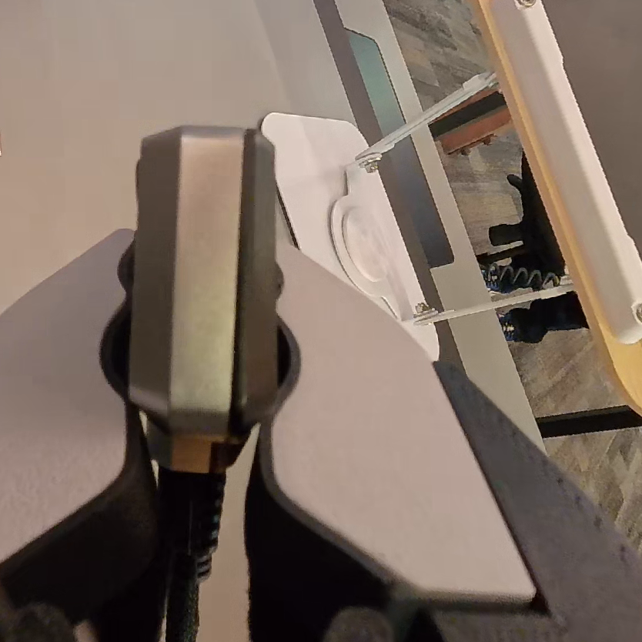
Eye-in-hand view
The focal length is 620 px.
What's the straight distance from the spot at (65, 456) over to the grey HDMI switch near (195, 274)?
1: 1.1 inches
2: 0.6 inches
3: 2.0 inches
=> 1
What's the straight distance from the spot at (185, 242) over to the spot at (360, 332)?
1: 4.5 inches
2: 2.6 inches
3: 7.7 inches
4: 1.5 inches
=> 4
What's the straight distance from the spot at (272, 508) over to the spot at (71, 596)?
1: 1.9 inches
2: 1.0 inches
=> 2
